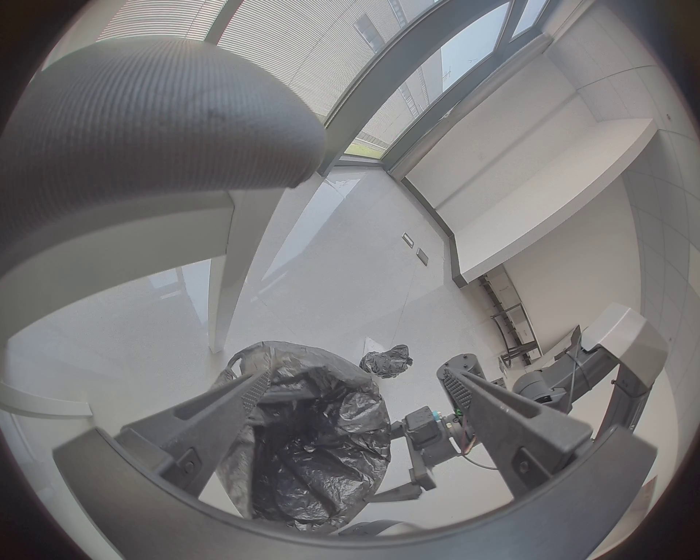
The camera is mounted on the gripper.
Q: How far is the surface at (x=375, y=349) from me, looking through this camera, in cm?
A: Approximately 64.8 cm.
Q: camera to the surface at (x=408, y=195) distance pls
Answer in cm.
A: Approximately 214.0 cm.
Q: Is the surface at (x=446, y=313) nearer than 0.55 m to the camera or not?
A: No.
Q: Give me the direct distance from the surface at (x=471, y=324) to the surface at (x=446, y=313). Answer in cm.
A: Approximately 46.0 cm.
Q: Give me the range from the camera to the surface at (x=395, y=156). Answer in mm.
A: Approximately 1986 mm.
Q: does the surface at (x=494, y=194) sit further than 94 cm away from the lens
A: Yes.
